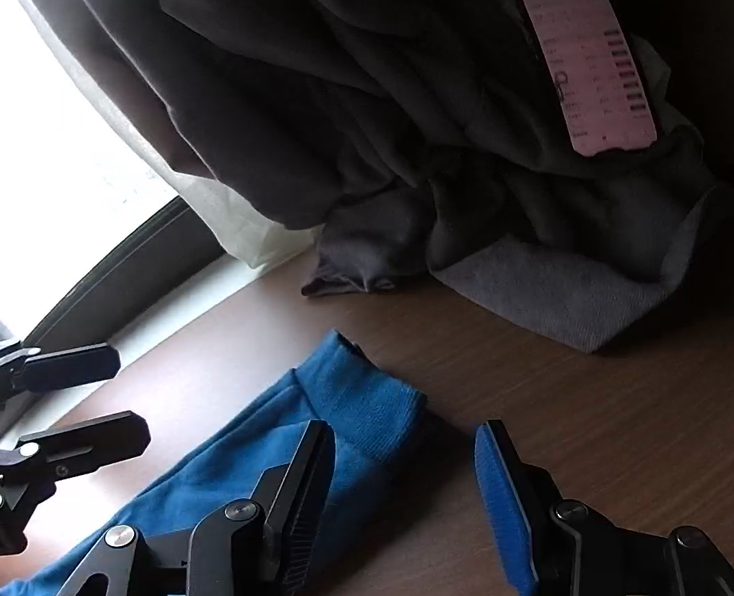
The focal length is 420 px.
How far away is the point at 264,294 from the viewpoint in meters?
0.38

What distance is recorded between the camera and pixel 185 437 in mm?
287

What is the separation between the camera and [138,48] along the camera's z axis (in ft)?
0.54

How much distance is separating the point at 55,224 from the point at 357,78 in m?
0.52

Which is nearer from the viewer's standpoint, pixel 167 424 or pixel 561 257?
pixel 561 257

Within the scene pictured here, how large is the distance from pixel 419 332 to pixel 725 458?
0.583 ft

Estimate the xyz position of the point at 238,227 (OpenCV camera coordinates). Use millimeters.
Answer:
(-123, -68, 390)

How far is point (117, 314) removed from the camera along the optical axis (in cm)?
52.4

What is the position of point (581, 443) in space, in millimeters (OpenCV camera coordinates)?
(88, 60, 151)

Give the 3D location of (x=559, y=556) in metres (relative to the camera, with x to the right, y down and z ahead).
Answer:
(0.035, 0.048, 0.063)

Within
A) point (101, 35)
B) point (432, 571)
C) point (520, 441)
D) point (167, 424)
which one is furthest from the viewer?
point (167, 424)

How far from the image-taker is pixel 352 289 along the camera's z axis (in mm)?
306

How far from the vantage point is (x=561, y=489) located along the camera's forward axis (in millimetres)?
143

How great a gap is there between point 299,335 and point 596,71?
0.886 ft

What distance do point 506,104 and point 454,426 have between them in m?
0.17

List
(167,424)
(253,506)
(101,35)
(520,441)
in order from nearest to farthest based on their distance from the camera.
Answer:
(253,506) < (520,441) < (101,35) < (167,424)

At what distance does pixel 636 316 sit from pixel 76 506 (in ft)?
1.52

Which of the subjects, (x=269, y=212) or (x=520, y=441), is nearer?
(x=520, y=441)

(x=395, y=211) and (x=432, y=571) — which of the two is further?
(x=395, y=211)

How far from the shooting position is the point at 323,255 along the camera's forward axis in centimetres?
33.4

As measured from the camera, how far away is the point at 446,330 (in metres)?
0.24

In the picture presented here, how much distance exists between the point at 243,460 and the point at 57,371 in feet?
0.38

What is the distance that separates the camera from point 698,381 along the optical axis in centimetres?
13.8
